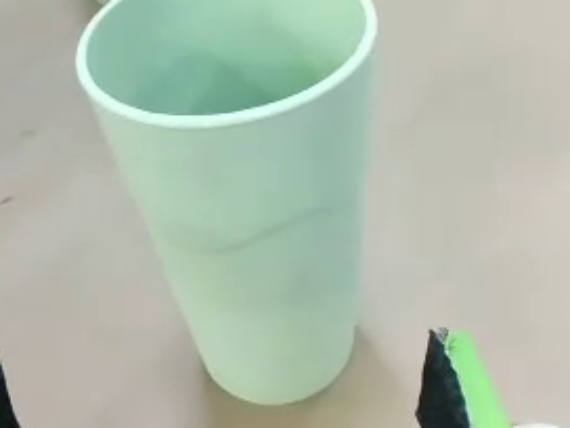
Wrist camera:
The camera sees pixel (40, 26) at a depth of 53 cm.
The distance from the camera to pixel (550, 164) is 39 cm.
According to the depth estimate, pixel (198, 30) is 25 cm from the camera.
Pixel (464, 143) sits 40 cm from the camera.
